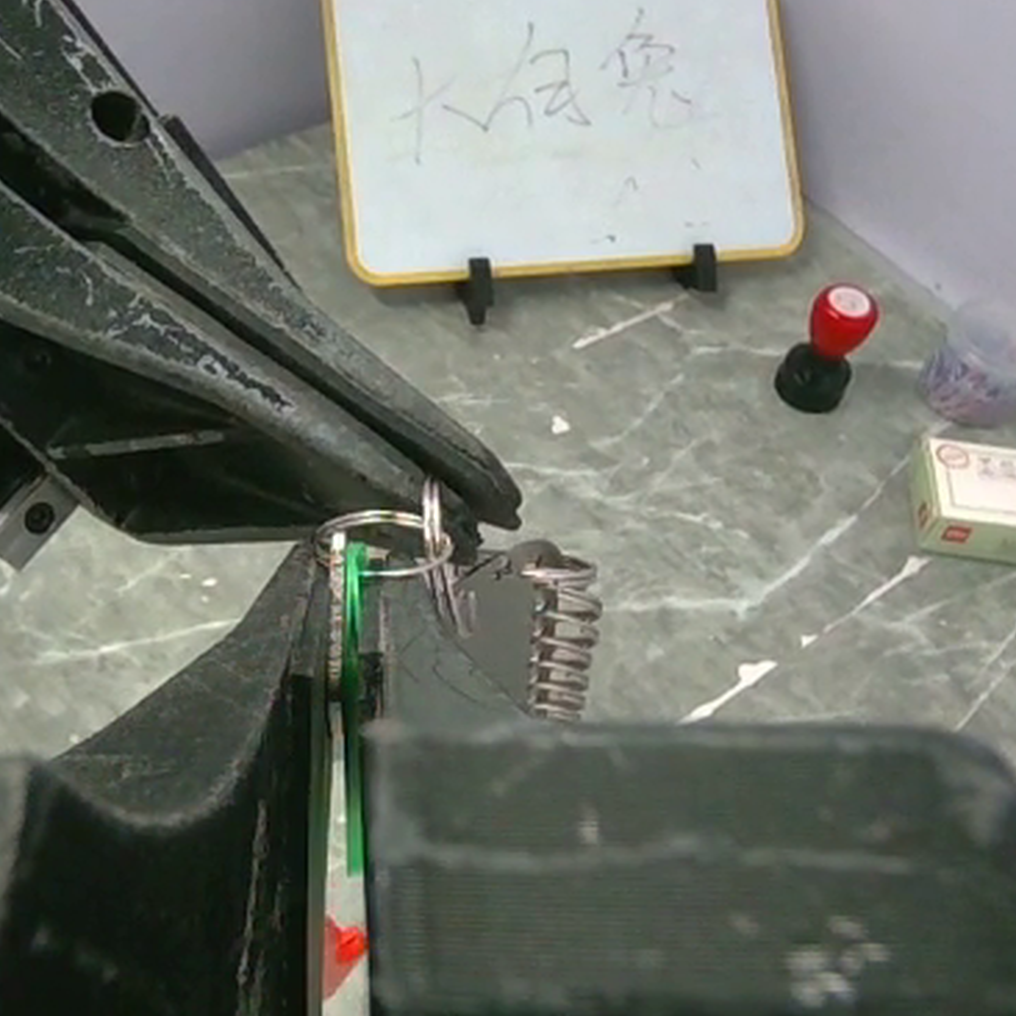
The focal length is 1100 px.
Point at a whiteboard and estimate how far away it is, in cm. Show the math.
Position in the image: (551, 109)
Opposite edges: (334, 123), (783, 91)
Size in pixels = √((783 - 334)² + (123 - 91)²) = 450 px
Actual size ≈ 29.7 cm
Distance = focal length · actual size / size in pixels = 1100 · 29.7 / 450 = 72.6 cm
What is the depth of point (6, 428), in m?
0.183
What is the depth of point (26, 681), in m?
0.531
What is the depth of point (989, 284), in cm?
70.2
